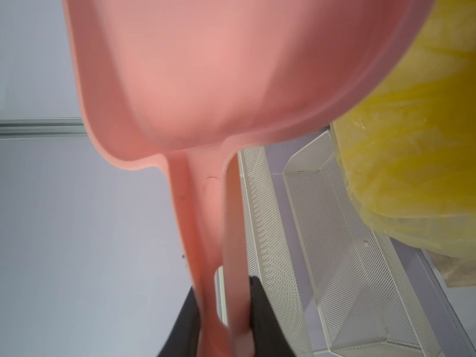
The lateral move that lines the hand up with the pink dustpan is 1.0 cm left.
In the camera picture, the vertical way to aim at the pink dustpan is up.
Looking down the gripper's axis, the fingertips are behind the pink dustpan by 4.4 cm.
